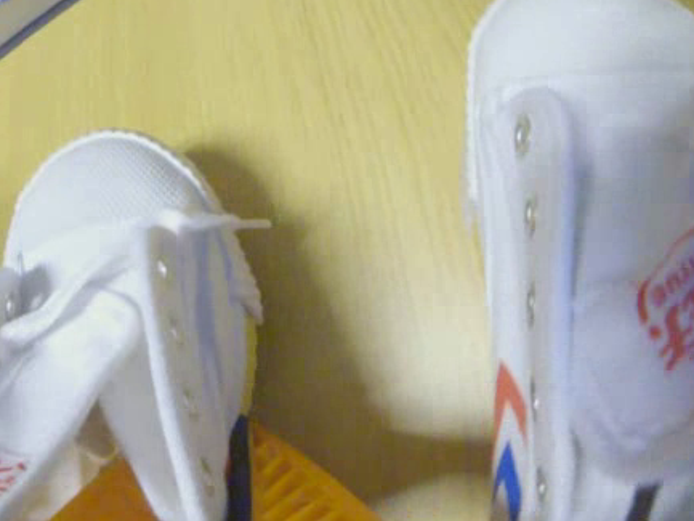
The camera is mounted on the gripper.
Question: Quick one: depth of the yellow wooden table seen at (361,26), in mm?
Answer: 183 millimeters

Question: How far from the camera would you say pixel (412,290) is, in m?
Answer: 0.163 meters

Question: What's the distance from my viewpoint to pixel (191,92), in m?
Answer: 0.207 meters

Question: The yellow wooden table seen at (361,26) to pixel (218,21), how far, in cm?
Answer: 7.1 centimeters

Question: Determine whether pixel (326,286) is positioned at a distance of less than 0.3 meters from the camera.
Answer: Yes

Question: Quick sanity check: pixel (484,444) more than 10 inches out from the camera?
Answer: No

